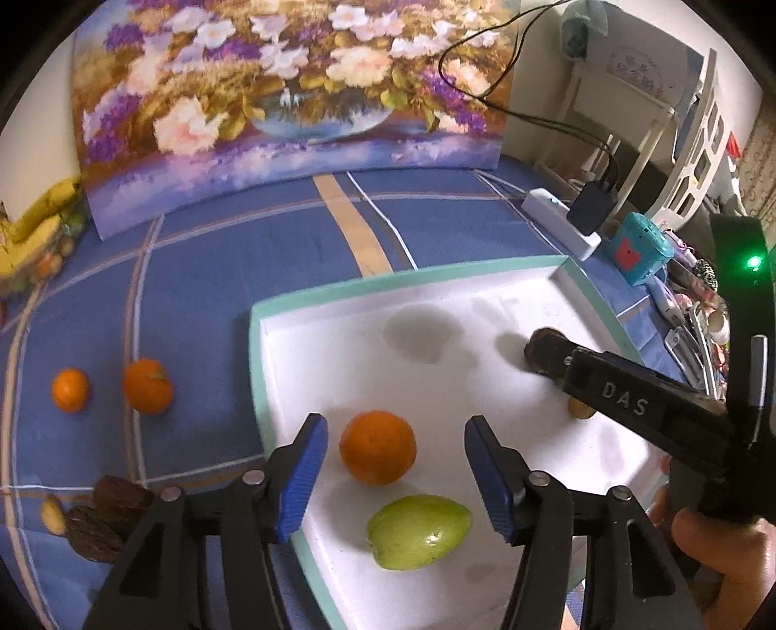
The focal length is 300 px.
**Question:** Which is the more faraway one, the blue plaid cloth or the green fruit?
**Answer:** The blue plaid cloth.

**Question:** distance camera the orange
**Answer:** 13.3 centimeters.

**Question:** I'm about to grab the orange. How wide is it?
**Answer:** 3.9 centimeters.

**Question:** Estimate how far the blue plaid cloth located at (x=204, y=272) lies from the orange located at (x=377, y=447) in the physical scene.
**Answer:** 20.0 centimeters.

